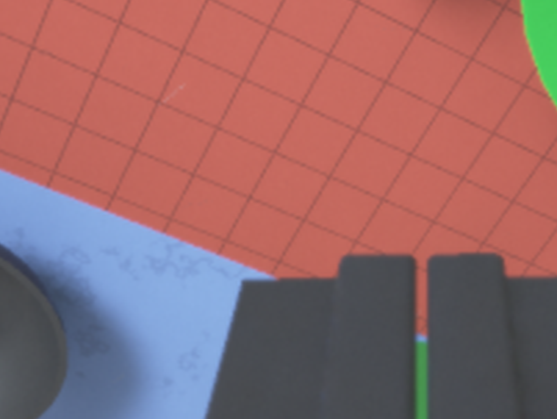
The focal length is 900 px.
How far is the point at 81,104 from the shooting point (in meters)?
0.331

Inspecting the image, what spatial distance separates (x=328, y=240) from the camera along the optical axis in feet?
1.163

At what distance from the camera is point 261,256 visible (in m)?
0.362

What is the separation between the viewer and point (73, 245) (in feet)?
1.206

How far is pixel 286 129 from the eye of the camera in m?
0.329
